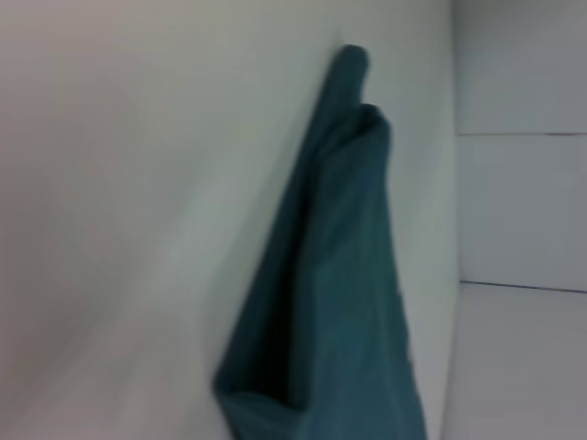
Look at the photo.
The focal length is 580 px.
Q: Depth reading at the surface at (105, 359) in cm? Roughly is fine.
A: about 15 cm
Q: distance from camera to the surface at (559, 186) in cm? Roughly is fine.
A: about 105 cm
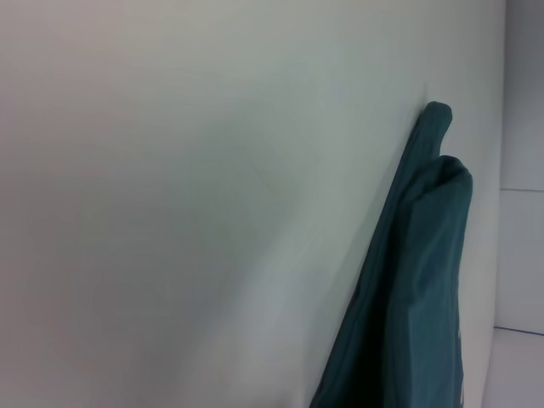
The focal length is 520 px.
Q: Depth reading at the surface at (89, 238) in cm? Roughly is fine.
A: about 9 cm
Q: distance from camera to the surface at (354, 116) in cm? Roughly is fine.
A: about 22 cm
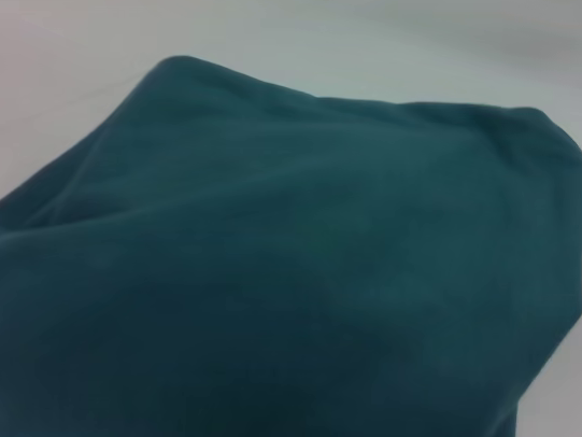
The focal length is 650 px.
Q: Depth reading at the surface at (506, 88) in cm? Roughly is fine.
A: about 48 cm
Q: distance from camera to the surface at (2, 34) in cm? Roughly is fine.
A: about 49 cm
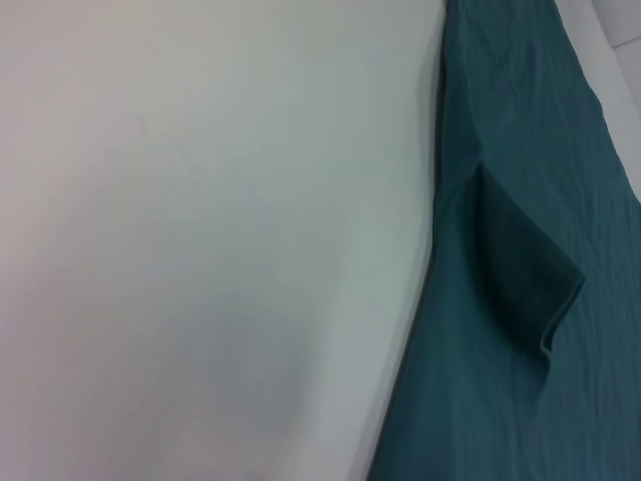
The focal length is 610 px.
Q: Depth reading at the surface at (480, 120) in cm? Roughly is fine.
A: about 40 cm
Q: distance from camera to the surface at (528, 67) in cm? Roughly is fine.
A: about 53 cm
